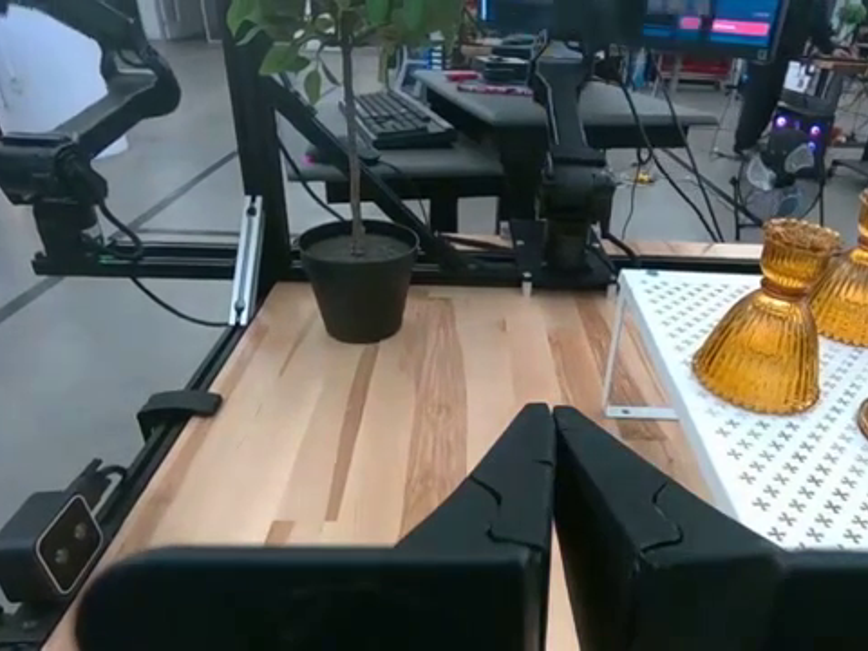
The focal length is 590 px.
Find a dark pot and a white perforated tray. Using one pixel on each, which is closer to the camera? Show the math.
Dark pot: at (360, 283), depth ≈ 55.8 cm
White perforated tray: at (803, 480), depth ≈ 26.2 cm
Compare the depths: 26.2 < 55.8
Answer: white perforated tray
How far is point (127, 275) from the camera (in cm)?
71.6
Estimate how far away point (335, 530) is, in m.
0.393
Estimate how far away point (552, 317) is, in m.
0.672
